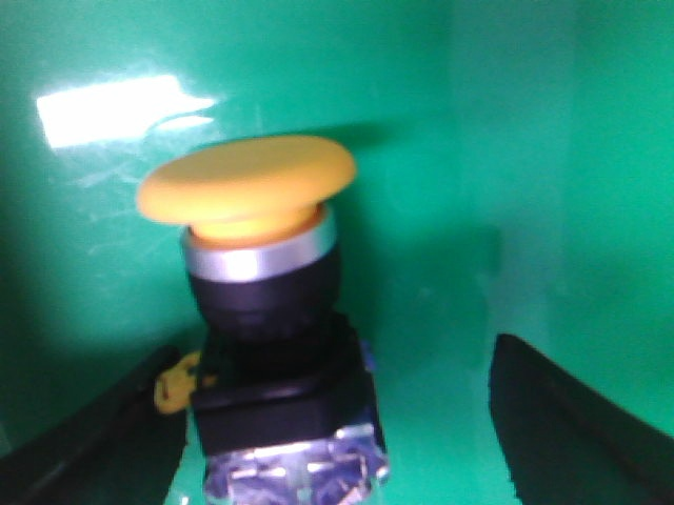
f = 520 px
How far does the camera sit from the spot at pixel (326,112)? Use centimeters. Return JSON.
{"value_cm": 11.3}
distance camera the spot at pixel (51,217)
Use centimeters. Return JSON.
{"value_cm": 11.3}
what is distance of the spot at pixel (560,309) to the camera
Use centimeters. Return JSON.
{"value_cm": 13.5}
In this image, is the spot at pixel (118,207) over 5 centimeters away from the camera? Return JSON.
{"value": true}
